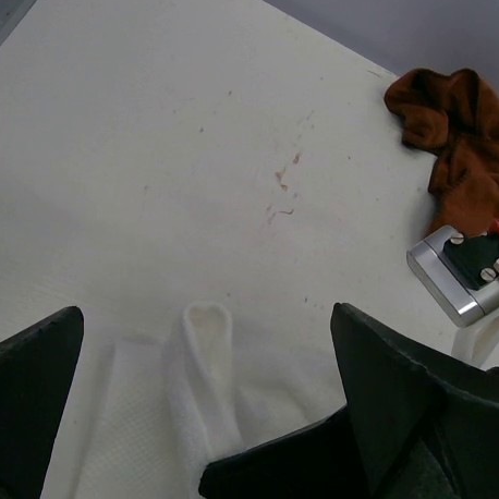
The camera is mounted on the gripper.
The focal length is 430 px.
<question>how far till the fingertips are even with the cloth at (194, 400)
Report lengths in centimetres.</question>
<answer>4.7 centimetres</answer>
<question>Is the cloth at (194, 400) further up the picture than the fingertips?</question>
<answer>no</answer>
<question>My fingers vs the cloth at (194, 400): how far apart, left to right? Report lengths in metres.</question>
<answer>left by 0.020 metres</answer>
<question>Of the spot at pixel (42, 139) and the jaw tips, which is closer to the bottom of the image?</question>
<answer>the jaw tips</answer>
